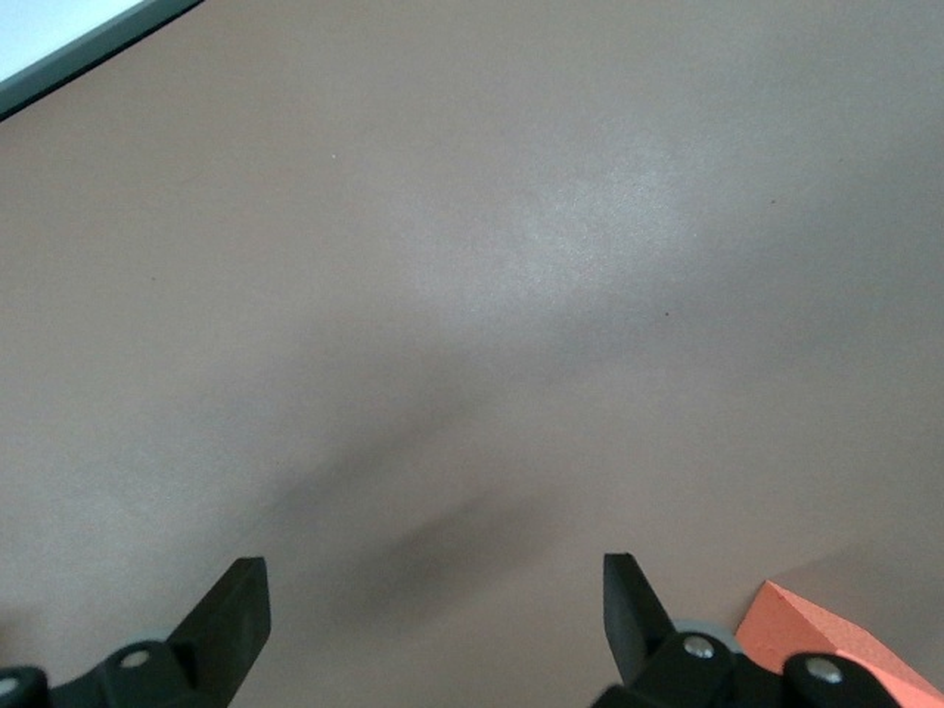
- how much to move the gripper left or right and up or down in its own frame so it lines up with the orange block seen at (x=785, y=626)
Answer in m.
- 0.156 metres to the right, 0.077 metres down.
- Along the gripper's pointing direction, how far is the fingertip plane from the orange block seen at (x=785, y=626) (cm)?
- ~8.9 centimetres.
